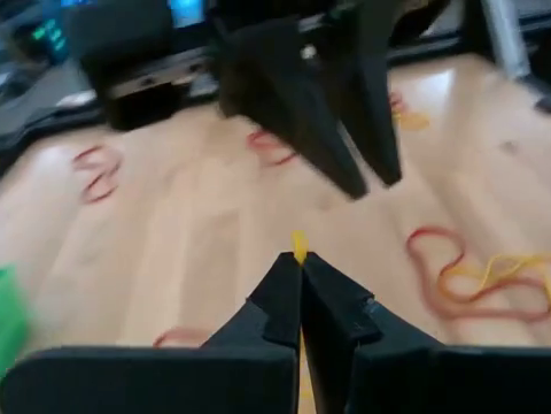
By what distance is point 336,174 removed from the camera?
15.4cm

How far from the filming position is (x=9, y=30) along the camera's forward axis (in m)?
3.69

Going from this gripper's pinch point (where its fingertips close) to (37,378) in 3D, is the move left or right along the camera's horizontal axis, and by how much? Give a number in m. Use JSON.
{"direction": "left", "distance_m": 0.030}

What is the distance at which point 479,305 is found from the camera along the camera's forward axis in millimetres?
257

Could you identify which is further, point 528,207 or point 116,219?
point 116,219

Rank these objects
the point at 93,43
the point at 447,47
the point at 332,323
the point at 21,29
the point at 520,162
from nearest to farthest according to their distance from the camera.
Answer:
the point at 332,323 → the point at 93,43 → the point at 520,162 → the point at 447,47 → the point at 21,29

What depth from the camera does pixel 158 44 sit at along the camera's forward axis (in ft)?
0.43

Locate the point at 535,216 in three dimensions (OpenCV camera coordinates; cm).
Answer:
(21.4, 0.8, 31.0)

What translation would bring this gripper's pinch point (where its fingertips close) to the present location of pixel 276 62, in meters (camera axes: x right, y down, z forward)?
(-0.007, -0.075, 0.033)

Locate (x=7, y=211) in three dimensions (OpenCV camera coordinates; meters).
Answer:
(-0.337, 0.005, 0.454)

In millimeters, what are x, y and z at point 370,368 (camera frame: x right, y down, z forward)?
(14, 24, 54)

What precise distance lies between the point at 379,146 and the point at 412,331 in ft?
0.35

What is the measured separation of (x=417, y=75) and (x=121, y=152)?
443mm

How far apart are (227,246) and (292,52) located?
0.745 feet

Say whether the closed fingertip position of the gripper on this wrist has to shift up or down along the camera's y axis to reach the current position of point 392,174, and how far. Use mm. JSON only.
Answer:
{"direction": "up", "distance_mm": 34}

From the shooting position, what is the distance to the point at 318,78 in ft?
0.62

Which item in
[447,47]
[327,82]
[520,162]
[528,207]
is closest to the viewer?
[327,82]

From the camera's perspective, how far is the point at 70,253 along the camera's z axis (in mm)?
371

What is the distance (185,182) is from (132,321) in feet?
0.62

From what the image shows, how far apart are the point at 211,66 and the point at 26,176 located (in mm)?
488

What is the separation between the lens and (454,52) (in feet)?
1.91

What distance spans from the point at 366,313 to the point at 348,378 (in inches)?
0.47

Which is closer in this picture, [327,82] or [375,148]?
[375,148]

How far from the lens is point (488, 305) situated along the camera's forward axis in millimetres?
256

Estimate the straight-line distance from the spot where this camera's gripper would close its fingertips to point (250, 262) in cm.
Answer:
21.7

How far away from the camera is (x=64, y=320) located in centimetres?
30.6

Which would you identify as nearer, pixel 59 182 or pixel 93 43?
pixel 93 43
